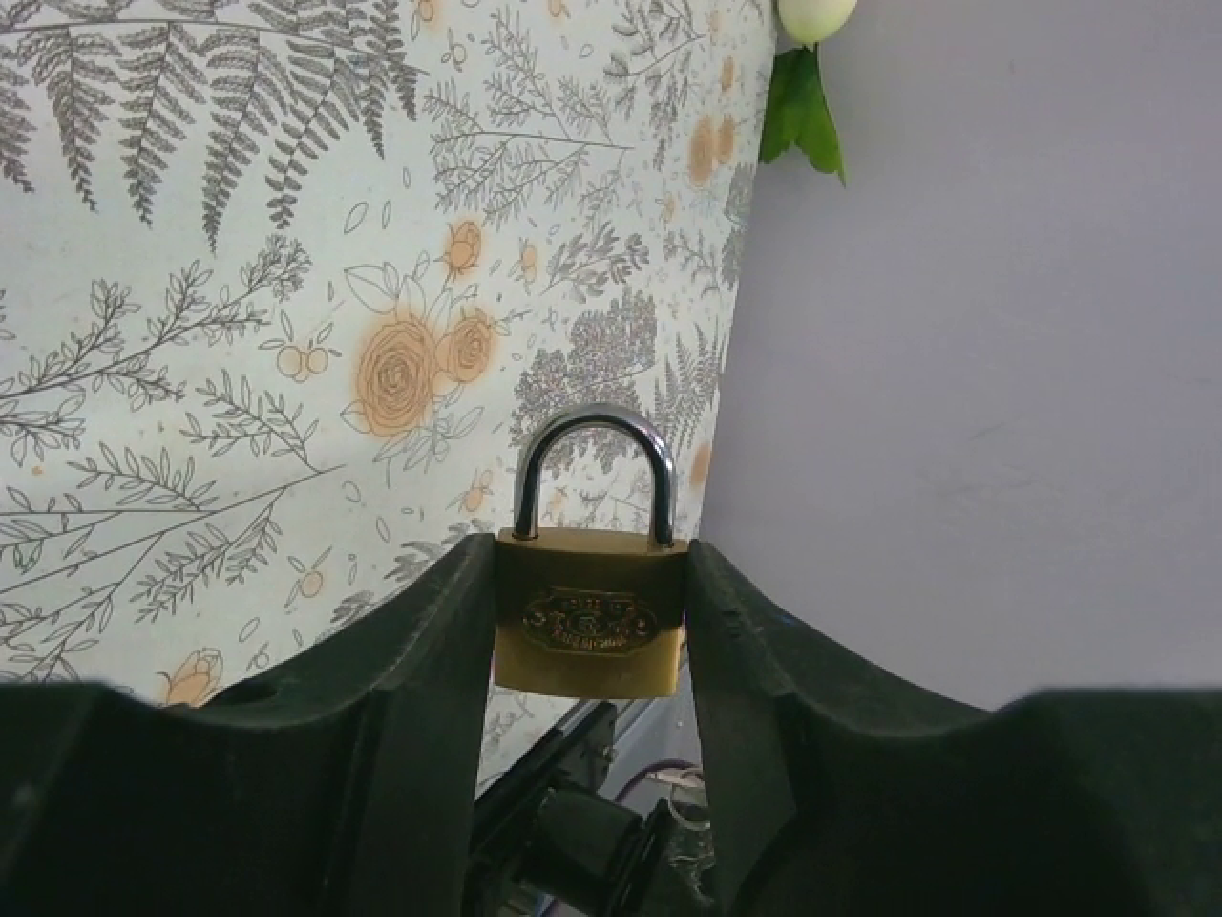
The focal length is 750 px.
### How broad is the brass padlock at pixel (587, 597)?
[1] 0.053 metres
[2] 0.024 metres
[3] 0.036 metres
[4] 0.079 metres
[3] 0.036 metres

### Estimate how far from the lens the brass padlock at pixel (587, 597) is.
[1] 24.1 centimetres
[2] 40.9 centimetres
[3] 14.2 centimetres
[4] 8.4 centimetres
[3] 14.2 centimetres

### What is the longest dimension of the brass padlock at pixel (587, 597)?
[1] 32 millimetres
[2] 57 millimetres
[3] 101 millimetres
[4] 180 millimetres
[2] 57 millimetres

